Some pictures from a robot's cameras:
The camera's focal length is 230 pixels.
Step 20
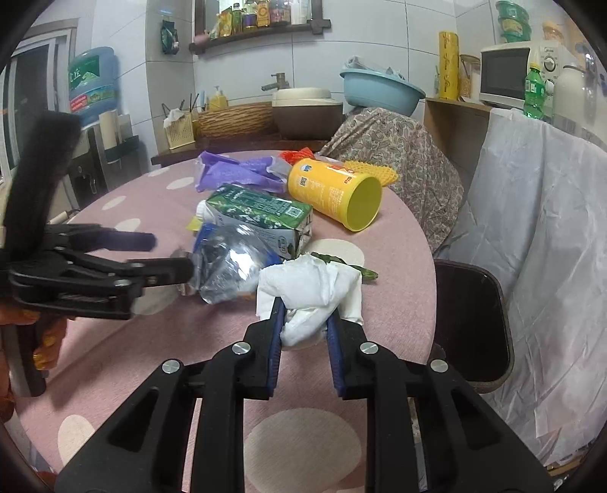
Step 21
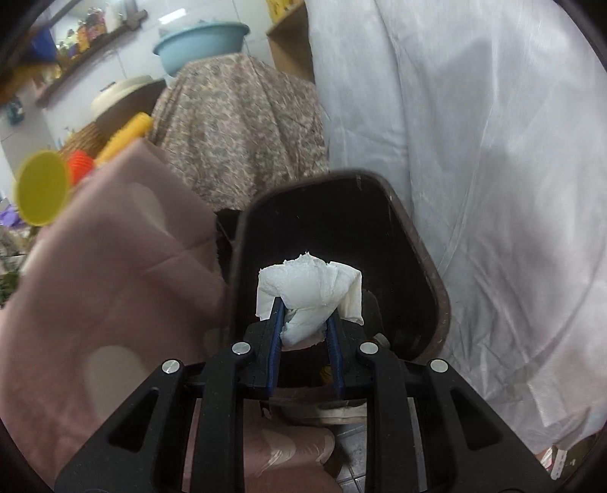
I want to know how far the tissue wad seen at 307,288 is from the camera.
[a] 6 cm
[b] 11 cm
b
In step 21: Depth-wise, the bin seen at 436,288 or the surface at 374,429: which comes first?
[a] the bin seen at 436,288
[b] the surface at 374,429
b
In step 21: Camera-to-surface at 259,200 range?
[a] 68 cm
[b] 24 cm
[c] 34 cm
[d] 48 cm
c
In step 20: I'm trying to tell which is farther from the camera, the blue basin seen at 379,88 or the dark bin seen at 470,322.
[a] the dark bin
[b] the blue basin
b
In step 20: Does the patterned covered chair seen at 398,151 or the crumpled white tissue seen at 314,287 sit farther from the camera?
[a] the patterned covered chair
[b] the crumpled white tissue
a
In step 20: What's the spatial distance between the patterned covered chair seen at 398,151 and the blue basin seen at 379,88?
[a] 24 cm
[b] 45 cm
a
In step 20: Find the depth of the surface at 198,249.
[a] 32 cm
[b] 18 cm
b
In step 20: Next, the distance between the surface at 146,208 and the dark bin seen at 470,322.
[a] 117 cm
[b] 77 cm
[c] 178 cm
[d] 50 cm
b
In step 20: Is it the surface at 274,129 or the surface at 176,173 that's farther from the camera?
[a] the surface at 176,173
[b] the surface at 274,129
b
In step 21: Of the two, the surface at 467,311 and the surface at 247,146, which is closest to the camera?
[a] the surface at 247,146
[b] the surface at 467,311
b
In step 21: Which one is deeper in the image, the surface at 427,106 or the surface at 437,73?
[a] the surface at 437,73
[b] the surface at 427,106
b
